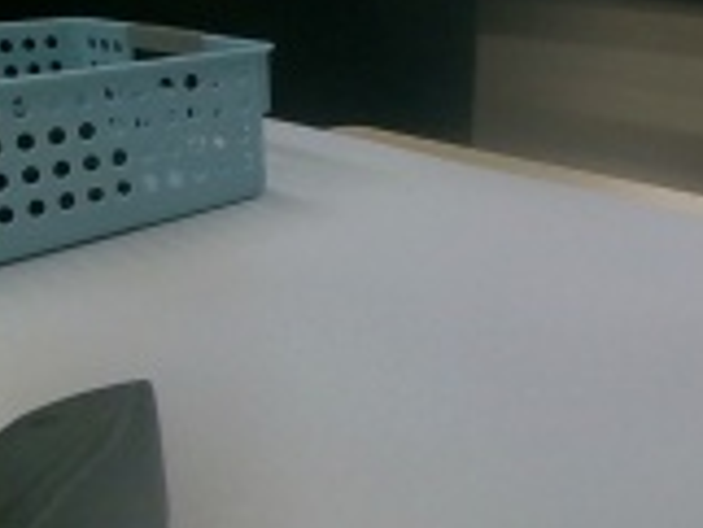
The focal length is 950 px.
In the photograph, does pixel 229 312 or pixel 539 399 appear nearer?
pixel 539 399

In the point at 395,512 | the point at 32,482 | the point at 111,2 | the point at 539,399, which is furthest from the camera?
the point at 111,2

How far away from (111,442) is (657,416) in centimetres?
25.7

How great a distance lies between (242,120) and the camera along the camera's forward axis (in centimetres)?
54.3

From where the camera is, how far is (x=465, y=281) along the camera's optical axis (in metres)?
0.429

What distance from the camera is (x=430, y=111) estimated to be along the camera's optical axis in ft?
5.014

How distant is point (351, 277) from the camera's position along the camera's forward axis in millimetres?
441

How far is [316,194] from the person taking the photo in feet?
1.852

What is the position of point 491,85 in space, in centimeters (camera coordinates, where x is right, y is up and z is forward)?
(27.2, 34.1, 183.7)

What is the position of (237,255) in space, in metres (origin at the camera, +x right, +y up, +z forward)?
(-0.052, 0.003, 0.478)

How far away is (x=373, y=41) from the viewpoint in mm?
1421

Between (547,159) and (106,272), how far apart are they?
1.433 m

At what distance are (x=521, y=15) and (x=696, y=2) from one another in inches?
13.43

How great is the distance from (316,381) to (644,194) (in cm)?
34.6

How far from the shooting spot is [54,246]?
493mm

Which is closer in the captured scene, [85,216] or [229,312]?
[229,312]

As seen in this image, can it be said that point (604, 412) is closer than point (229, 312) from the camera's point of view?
Yes

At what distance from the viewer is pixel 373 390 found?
1.107ft

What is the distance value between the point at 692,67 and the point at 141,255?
1.304 m

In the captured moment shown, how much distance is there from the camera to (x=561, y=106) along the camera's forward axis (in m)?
1.748

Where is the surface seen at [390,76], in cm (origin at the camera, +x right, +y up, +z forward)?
(6.5, 27.8, 146.1)

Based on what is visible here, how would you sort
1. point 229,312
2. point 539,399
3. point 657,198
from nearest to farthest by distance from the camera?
1. point 539,399
2. point 229,312
3. point 657,198

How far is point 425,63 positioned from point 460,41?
9.3cm
